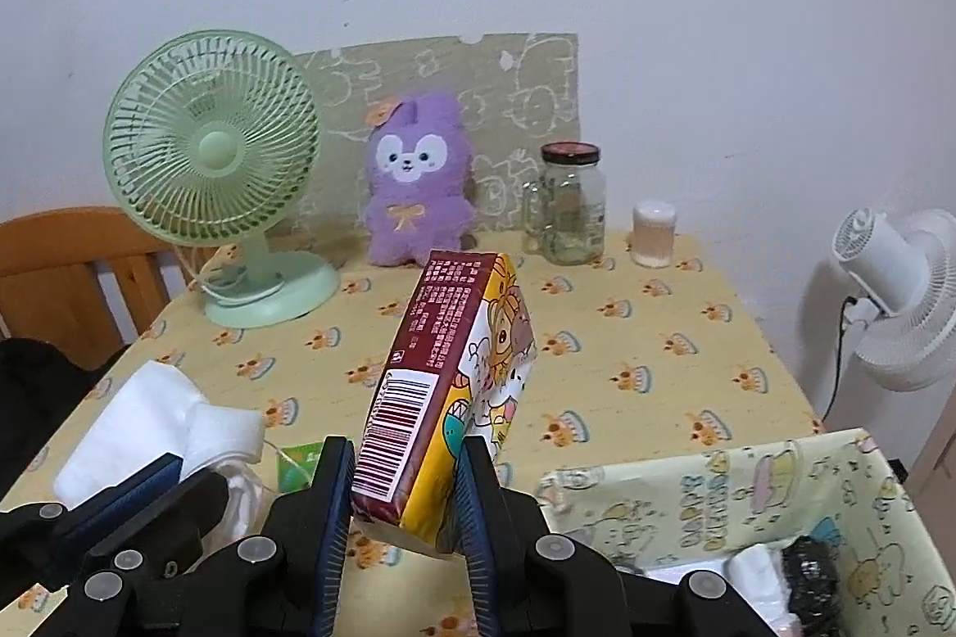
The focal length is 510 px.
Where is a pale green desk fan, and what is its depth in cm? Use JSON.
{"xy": [212, 129], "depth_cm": 40.1}
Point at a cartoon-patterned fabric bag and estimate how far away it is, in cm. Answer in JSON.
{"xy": [654, 513], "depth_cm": 21.3}
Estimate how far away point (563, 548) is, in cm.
7.7
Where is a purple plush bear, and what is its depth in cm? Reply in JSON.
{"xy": [417, 155], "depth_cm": 58.7}
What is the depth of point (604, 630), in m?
0.06
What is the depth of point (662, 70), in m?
0.55
